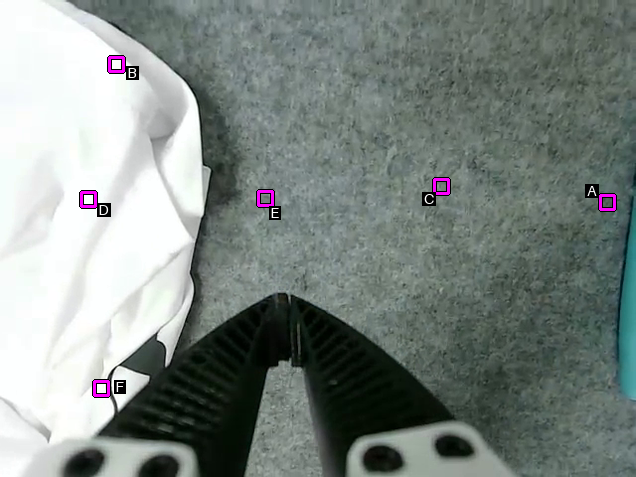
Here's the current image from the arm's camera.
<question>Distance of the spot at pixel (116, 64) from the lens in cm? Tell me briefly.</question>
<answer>15.9 cm, roughly.</answer>
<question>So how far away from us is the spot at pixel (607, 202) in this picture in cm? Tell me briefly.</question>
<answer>Close to 21.1 cm.</answer>
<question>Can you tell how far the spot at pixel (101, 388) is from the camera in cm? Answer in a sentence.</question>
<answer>The depth is 21.4 cm.</answer>
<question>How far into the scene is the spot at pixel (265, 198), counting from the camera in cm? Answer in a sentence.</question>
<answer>It's about 21.0 cm away.</answer>
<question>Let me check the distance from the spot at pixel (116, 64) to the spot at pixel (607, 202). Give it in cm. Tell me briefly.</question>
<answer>Somewhere around 21.7 cm.</answer>
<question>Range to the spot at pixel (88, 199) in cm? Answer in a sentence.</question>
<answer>It's 17.3 cm away.</answer>
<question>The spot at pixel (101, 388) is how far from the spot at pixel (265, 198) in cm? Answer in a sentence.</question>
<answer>I'd say 11.8 cm.</answer>
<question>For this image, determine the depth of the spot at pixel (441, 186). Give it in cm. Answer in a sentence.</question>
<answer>I'd say 20.9 cm.</answer>
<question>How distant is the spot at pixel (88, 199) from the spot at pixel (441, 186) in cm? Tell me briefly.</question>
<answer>Approximately 15.0 cm.</answer>
